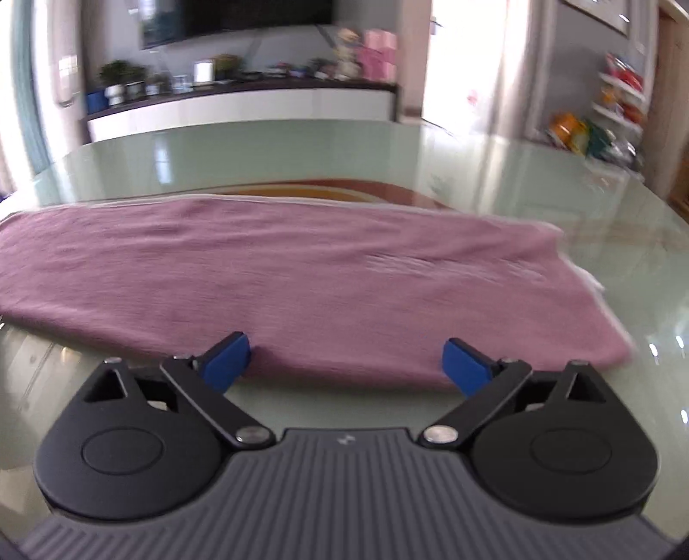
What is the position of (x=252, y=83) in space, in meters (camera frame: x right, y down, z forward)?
(-0.496, -0.955, 1.441)

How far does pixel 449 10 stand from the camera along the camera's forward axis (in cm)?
183.0

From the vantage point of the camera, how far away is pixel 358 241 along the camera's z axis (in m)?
0.186

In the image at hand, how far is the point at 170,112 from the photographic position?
56.62 inches

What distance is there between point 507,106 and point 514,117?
12.8cm

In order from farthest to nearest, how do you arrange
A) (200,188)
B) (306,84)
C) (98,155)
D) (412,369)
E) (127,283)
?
(306,84)
(98,155)
(200,188)
(127,283)
(412,369)

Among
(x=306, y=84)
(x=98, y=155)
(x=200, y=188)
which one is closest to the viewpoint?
(x=200, y=188)

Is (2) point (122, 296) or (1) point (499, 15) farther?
(1) point (499, 15)

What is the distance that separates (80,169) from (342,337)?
601 millimetres

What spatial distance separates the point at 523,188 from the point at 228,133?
18.60 inches

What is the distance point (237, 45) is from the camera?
148.4 centimetres

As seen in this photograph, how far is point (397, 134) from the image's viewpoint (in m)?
0.500

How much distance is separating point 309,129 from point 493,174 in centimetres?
30.4

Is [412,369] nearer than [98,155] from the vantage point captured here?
Yes

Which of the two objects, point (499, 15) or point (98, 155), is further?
point (499, 15)

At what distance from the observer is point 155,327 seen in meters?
0.138

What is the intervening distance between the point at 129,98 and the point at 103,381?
2336 mm

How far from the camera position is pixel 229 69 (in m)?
1.548

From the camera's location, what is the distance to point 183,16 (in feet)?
4.083

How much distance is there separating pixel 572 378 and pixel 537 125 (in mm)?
2236

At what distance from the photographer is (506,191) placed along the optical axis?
35.0cm

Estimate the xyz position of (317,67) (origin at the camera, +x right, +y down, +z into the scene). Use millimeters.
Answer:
(-165, -1093, 1529)

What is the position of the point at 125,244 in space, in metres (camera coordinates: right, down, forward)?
(-0.151, -0.014, 0.180)
